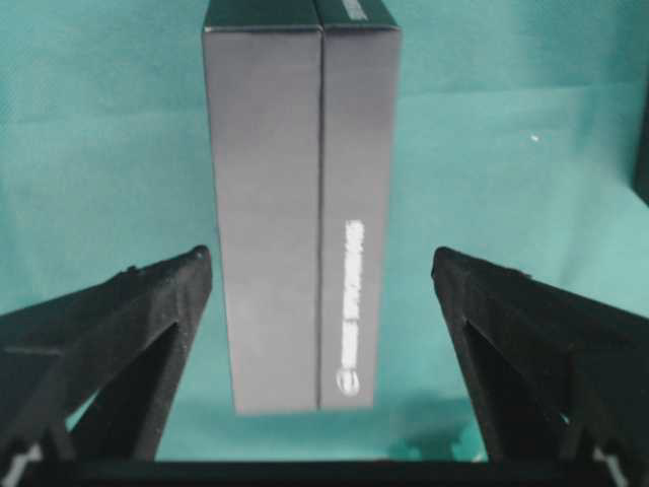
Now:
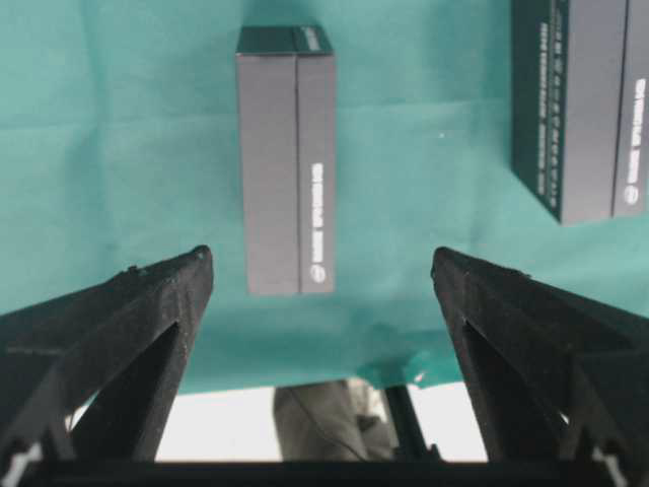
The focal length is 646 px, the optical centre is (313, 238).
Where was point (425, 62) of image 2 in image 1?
[521, 25]
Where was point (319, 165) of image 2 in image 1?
[359, 225]
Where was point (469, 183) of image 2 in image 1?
[567, 206]
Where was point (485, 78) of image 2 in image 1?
[612, 51]
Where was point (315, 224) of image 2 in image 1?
[348, 314]
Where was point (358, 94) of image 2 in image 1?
[411, 77]
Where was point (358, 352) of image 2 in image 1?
[391, 426]
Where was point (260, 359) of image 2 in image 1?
[255, 438]
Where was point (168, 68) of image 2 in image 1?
[100, 35]
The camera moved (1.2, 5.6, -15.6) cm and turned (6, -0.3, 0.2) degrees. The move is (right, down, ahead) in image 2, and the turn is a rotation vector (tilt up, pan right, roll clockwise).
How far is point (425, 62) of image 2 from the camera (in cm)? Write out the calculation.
Match in image 1: (521, 25)
Lens distortion: small
Without the rotation = (521, 25) rotated by (-6, 0.3, -0.2) degrees = (518, 97)
Disparity in x = 518 - 425 = 93 px
Pixels from centre = 518 - 313 = 205 px
Depth = (focal length × move right - pixels from centre × move ahead) / disparity = (646 × 1.2 - 205 × (-15.6)) / 93 = (775.2 - (-3198)) / 93 = 3973.2 / 93 = 42.7 cm
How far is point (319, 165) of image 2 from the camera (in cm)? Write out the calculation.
Match in image 1: (359, 225)
Lens distortion: small
Without the rotation = (359, 225) rotated by (-6, 0.3, -0.2) degrees = (363, 293)
Disparity in y = 293 - 165 = 128 px
Pixels from centre = 293 - 238 = 55 px
Depth = (focal length × move down - pixels from centre × move ahead) / disparity = (646 × 5.6 - 55 × (-15.6)) / 128 = (3617.6 - (-858)) / 128 = 4475.6 / 128 = 35.0 cm
